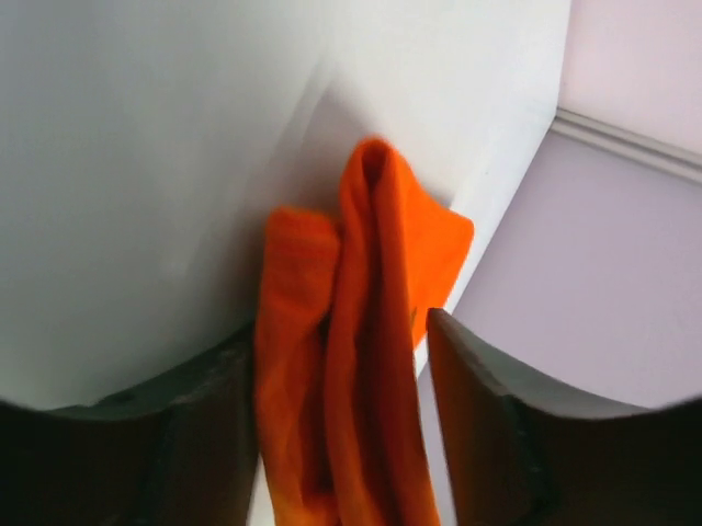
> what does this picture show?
a close-up of folded orange fabric between a gripper's dark fingers, with a plain whitish surface behind it.
> Say whether the point at pixel (362,329) sits closer to the lens than point (541,492) does. Return JSON.
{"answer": false}
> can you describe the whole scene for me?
a piece of bright orange fabric is bunched up between two dark gripper fingers at the bottom of the view. behind it is a plain whitish surface that looks a bit shadowy. off to the right there's a pale pinkish-lilac area with a light strip running across it.
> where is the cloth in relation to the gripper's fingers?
the orange cloth is between the two dark gripper fingers.
